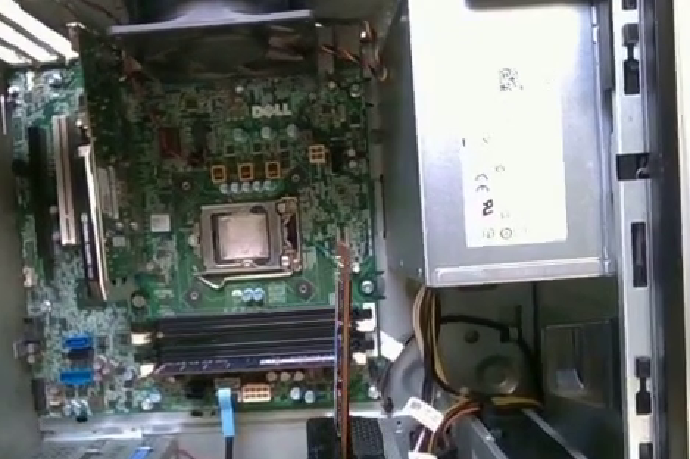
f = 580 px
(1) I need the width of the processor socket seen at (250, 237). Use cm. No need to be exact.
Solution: 5 centimetres
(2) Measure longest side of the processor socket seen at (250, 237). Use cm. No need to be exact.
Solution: 7 centimetres
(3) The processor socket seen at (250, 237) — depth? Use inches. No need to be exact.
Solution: 15 inches
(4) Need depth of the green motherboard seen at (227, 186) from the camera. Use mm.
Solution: 389 millimetres
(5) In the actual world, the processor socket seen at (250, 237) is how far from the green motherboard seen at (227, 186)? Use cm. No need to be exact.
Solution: 4 centimetres
